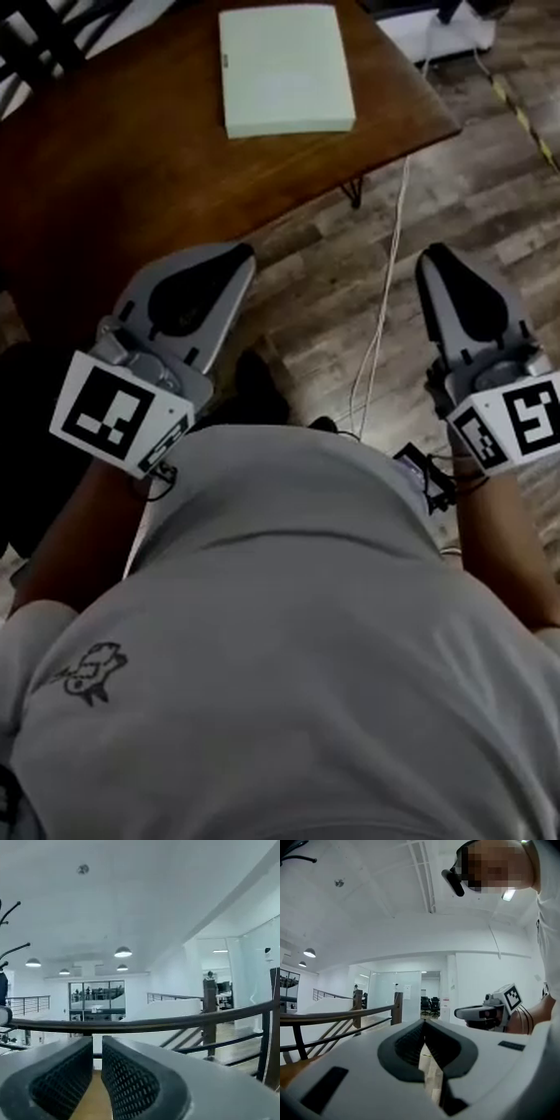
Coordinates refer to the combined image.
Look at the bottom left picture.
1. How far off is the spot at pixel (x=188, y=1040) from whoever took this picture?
Roughly 252.3 cm.
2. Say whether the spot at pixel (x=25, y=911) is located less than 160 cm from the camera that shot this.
no
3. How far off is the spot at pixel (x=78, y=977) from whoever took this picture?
About 667.1 cm from the camera.
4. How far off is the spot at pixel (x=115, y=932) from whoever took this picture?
It's roughly 537.2 cm from the lens.
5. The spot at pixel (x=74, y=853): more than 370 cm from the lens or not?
no
